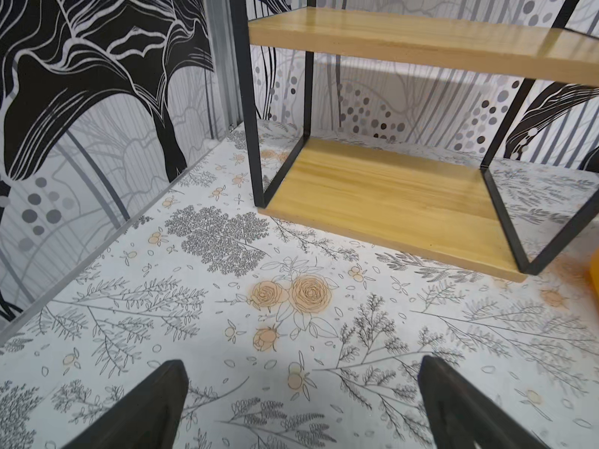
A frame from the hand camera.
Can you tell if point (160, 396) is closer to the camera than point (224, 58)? yep
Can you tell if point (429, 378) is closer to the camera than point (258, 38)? yep
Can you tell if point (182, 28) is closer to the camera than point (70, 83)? nope
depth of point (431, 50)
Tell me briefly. The camera is 6.7 inches from point (431, 50).
